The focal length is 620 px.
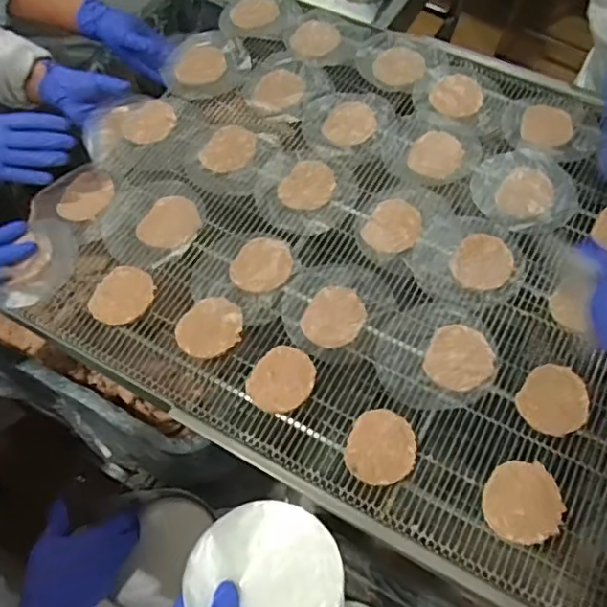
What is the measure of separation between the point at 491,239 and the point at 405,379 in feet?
0.64

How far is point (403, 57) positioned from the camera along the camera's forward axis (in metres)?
0.84

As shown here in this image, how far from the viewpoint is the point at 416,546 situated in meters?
0.56

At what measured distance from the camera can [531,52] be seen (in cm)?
249.6

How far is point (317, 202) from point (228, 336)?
0.20 metres

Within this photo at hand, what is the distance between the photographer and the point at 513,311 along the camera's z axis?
2.164 ft

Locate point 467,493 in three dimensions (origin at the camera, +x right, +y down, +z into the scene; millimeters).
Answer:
(152, 176, 572)

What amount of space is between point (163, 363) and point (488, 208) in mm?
409

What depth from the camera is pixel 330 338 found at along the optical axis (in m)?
0.65

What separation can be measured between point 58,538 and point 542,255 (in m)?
0.62

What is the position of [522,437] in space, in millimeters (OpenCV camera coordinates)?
(211, 129, 595)

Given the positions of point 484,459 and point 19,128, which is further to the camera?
point 19,128

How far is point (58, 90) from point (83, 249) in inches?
10.78

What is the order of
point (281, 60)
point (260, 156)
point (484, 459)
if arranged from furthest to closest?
point (281, 60)
point (260, 156)
point (484, 459)

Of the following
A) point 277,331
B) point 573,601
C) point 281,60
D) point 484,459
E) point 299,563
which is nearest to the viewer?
point 299,563

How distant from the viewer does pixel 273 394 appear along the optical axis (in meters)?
0.61

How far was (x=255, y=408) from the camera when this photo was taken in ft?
2.04

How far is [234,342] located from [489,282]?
284 millimetres

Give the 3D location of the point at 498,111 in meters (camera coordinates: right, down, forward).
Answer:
(0.250, -0.246, 0.792)

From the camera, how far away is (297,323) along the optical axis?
0.66 metres

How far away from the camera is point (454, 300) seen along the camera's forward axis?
2.180ft

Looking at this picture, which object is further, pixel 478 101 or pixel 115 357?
pixel 478 101

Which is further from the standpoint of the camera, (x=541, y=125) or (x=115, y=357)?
(x=541, y=125)
